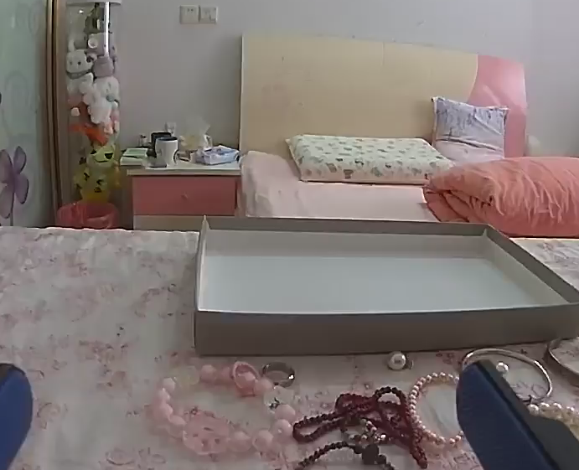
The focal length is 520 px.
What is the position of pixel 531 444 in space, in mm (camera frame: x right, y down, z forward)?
(43, 37, 78)

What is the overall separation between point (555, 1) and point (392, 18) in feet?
3.446

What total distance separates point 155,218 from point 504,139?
69.02 inches

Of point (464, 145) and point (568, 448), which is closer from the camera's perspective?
point (568, 448)

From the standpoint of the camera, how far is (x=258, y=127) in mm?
2354

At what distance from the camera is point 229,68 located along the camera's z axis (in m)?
2.330

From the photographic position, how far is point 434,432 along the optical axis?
289 millimetres

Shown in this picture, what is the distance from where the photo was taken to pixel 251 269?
49.5cm

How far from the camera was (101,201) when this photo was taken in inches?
86.01

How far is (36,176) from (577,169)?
6.927ft

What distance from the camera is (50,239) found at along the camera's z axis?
541mm

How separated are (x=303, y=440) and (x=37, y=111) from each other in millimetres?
2164

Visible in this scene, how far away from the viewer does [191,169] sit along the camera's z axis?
2103 millimetres

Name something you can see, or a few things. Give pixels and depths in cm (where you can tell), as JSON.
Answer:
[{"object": "pink bead bracelet", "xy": [202, 418]}, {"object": "dark red bead strand", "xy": [364, 412]}, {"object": "nightstand", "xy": [181, 183], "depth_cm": 210.0}, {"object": "bed", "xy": [416, 183]}, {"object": "empty grey tray", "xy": [381, 333], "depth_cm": 36.3}]

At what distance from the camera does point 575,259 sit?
0.584m

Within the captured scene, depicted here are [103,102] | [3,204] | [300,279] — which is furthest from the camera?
[103,102]

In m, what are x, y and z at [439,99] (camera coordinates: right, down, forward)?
(0.733, -0.650, 2.365)

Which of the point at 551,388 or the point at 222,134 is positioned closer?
the point at 551,388
